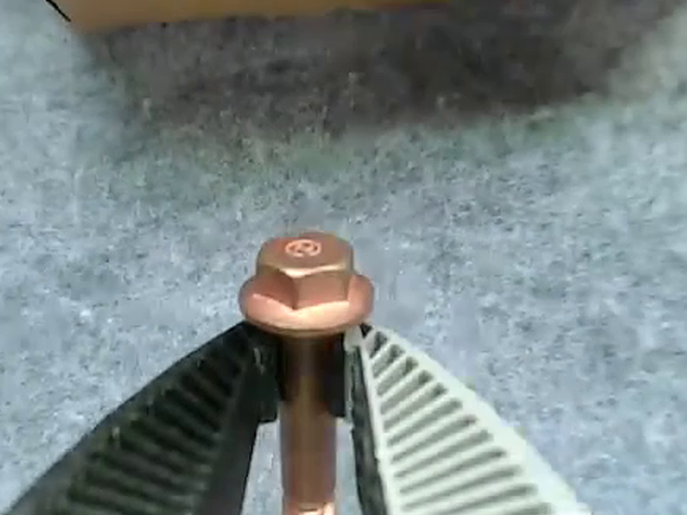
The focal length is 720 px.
[request] the camera and the copper bolt at (x=305, y=304) less than 200 millimeters apart? Yes or no?
[reply] Yes
[request] What's the range from the camera to the spot at pixel (x=615, y=501)? Roughly is fine.
[reply] 188 millimeters
[request] Is the spot at pixel (x=506, y=398) further away from the camera than the spot at pixel (x=146, y=406)? Yes or no?
[reply] Yes
[request] Need depth of the spot at pixel (x=605, y=417) from the camera. Roughly is fine.
[reply] 188 millimeters
[request] Depth to the spot at pixel (x=428, y=160), please. Roughly is fine.
[reply] 185 millimeters
[request] Tell me the distance from the viewpoint to the spot at pixel (x=322, y=56). Roughly is fine.
[reply] 182 millimeters
